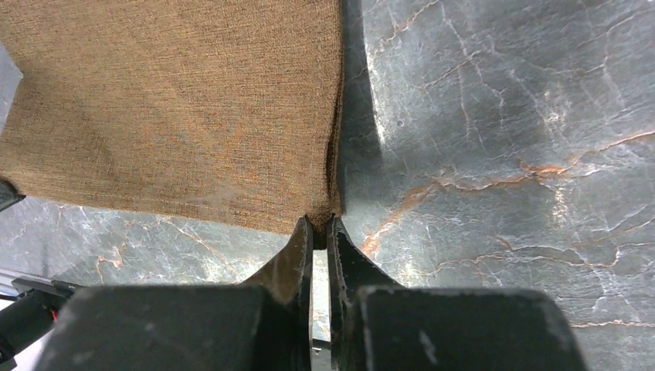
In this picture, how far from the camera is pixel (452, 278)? About 157 mm.
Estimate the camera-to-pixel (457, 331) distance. Roughly 31 mm from the viewpoint.
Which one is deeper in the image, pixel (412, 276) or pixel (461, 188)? Pixel (412, 276) lies farther out.
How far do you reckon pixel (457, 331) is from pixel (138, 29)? Around 201 mm.
